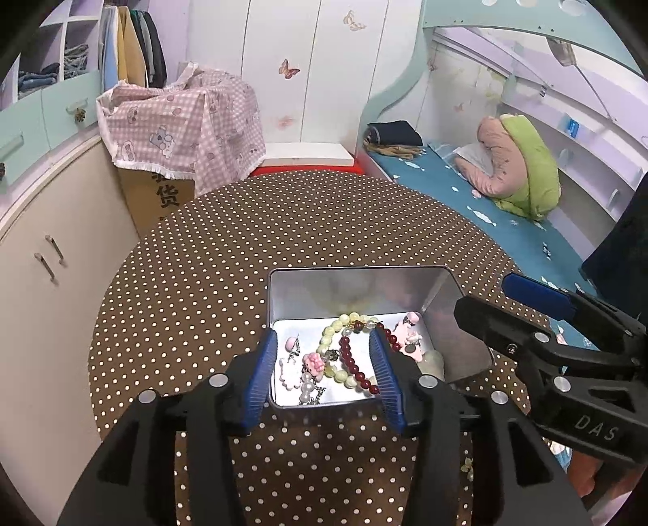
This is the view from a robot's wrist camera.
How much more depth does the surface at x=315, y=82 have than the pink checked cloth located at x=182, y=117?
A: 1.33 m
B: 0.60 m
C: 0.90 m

B: 0.60 m

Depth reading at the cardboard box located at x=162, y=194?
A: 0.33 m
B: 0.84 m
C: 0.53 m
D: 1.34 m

B: 0.84 m

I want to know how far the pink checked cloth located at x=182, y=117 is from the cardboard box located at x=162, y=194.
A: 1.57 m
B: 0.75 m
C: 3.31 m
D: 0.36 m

D: 0.36 m

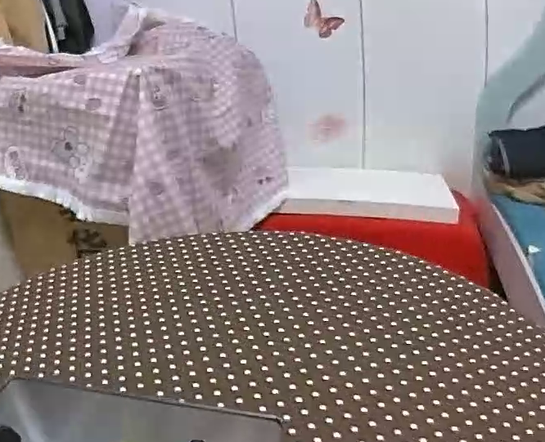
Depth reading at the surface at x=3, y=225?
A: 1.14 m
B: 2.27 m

A: 1.14 m

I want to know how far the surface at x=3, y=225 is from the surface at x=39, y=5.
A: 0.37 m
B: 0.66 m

B: 0.66 m

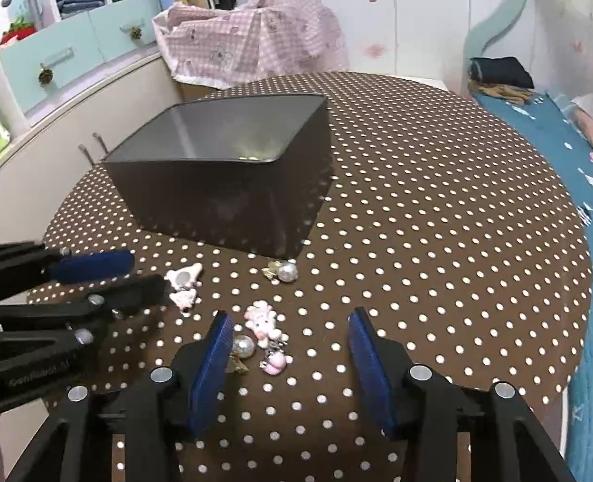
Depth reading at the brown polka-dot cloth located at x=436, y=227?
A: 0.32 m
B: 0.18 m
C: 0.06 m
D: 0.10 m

B: 0.18 m

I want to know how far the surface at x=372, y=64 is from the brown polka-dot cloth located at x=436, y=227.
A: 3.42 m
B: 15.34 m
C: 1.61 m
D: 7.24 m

C: 1.61 m

